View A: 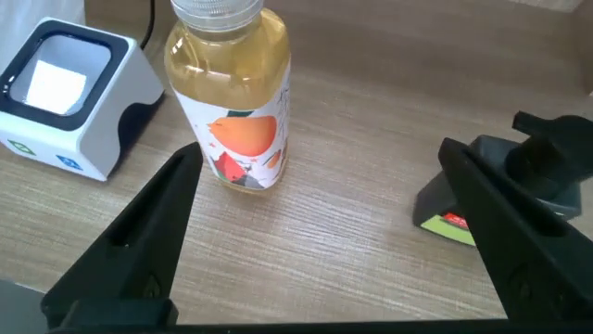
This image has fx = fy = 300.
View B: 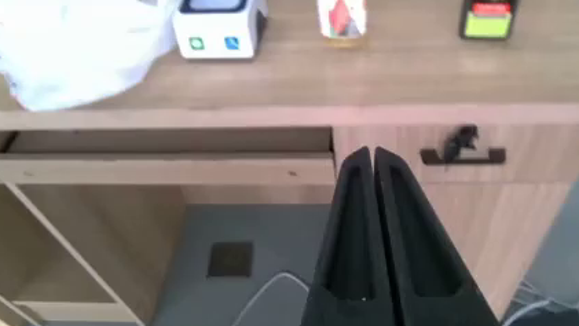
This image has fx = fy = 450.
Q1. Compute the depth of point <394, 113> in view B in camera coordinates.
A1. 20 inches.

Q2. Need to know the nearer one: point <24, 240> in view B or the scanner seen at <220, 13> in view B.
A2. The scanner seen at <220, 13> in view B.

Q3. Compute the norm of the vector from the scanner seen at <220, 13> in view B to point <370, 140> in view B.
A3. 9 inches.

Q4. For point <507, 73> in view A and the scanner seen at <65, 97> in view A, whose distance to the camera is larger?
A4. Point <507, 73> in view A.

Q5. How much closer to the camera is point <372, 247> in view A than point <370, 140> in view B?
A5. 12 inches.

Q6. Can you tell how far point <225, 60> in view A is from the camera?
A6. 5 inches.

